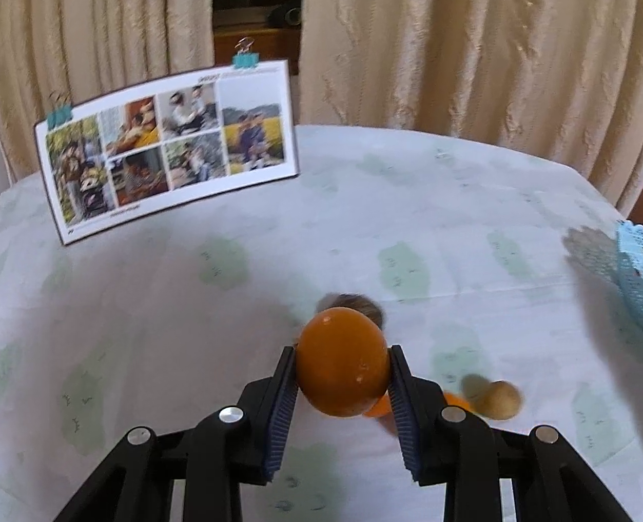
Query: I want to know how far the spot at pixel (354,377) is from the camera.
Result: about 9.7 cm
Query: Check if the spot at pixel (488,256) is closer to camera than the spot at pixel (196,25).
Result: yes
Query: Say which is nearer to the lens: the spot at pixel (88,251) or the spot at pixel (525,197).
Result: the spot at pixel (88,251)
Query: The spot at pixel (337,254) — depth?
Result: about 27.2 cm
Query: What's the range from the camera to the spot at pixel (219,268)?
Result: about 25.4 cm
